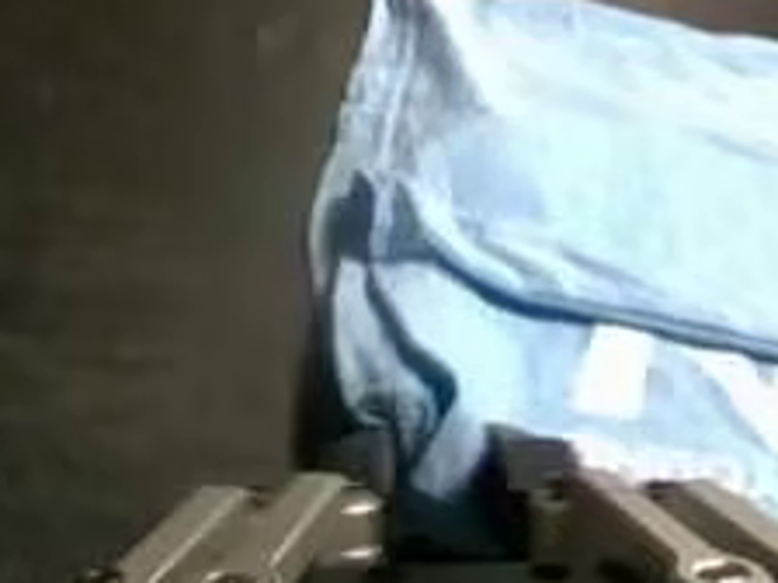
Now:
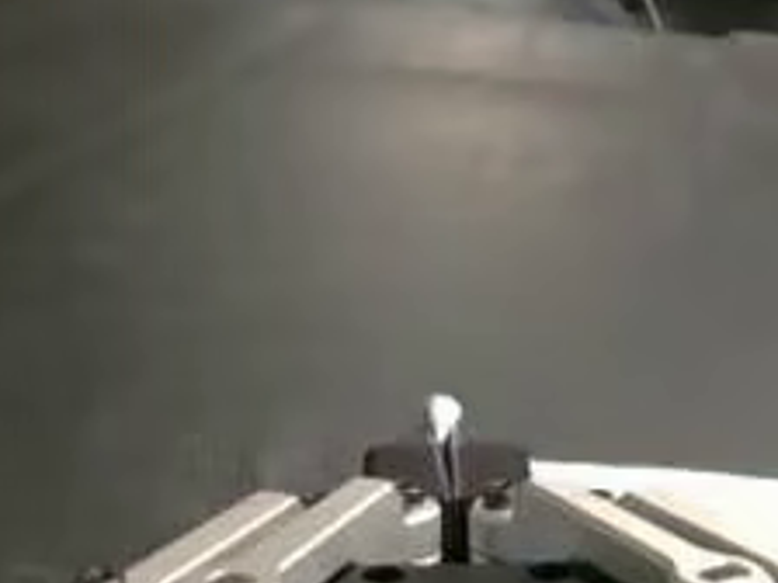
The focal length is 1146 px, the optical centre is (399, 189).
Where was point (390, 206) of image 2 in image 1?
out of view
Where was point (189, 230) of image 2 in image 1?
out of view
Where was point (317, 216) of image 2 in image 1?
out of view
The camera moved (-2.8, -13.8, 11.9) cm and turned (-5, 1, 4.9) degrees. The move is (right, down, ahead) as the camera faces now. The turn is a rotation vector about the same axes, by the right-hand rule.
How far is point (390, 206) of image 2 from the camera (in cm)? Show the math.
In image 1: out of view, so can't triangulate
Estimated depth ~ 33.1 cm
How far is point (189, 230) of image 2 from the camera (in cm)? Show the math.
In image 1: out of view, so can't triangulate
Estimated depth ~ 30.9 cm
